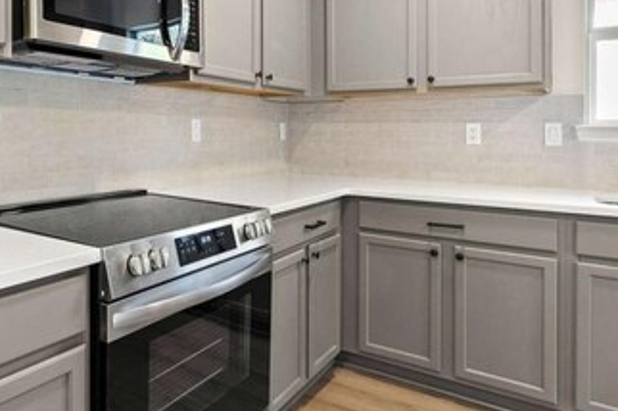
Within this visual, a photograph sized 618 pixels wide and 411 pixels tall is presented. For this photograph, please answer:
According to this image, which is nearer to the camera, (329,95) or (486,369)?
(486,369)

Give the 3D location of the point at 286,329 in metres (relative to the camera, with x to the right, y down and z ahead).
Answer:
(-0.11, 0.50, 2.29)

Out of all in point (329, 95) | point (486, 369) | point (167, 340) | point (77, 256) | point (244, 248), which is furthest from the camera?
point (329, 95)

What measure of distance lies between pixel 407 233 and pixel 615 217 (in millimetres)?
794

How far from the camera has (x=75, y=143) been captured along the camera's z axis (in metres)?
1.95

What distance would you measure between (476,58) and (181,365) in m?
2.13

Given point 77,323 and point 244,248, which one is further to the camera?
point 244,248

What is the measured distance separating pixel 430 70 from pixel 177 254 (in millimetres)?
1960

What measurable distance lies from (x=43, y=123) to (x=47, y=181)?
0.71 feet

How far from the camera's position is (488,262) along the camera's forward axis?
2.57 meters

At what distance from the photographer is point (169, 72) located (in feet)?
6.34

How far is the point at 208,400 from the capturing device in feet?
5.68

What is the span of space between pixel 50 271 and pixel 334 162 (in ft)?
8.21

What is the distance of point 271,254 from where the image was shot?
2016 millimetres

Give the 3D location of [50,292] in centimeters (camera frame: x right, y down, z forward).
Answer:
(-59, 20, 115)

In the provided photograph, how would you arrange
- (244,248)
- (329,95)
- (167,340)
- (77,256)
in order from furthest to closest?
(329,95) → (244,248) → (167,340) → (77,256)

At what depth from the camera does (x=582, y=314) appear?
96.6 inches

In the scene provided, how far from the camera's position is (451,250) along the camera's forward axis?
8.58 ft

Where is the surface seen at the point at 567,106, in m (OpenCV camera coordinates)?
(1.28, -0.53, 2.96)

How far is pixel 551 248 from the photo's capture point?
2464 mm

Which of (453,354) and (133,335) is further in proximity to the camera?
(453,354)

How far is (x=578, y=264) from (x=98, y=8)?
2.11 m

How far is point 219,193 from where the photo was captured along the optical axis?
2369mm
